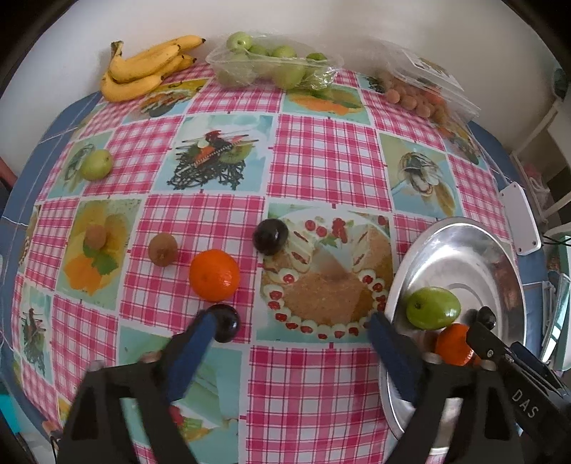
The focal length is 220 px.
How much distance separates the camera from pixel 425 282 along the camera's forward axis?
0.572ft

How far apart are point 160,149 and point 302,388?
28.0 cm

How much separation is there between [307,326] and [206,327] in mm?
85

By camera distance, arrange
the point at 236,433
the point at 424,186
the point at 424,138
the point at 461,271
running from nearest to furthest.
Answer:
the point at 236,433
the point at 461,271
the point at 424,186
the point at 424,138

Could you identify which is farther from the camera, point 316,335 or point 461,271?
point 461,271

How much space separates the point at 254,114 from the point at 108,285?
245 mm

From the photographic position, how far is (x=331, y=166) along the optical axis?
0.682 feet

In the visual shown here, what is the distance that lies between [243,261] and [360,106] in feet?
0.869

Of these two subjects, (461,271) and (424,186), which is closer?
(461,271)

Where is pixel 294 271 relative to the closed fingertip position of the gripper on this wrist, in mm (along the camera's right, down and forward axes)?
(4, -19, 41)

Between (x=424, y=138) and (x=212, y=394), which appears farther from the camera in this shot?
(x=424, y=138)

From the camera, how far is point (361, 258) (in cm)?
17.9

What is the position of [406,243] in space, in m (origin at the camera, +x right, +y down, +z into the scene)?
(0.111, -0.007, 0.188)

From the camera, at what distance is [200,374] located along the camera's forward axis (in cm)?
13.8

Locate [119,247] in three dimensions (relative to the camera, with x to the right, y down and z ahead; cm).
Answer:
(-16.4, -0.3, 16.4)

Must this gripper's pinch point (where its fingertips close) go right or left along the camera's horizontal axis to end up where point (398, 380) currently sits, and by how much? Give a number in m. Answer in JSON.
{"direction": "right", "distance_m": 0.047}

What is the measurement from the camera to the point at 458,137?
267mm

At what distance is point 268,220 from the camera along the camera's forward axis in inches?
6.21

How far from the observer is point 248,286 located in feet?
0.542

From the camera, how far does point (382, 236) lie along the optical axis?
0.614 ft

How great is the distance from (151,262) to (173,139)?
0.149m

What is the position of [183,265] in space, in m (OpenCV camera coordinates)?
(-0.087, 0.012, 0.166)

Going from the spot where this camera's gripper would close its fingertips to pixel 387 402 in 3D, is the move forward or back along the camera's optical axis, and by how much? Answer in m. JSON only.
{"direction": "back", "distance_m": 0.018}

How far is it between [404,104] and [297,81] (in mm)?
180

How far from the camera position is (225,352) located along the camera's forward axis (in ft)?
0.482

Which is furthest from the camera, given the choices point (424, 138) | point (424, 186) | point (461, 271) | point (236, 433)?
point (424, 138)

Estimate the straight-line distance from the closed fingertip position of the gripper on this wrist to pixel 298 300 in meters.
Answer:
0.035
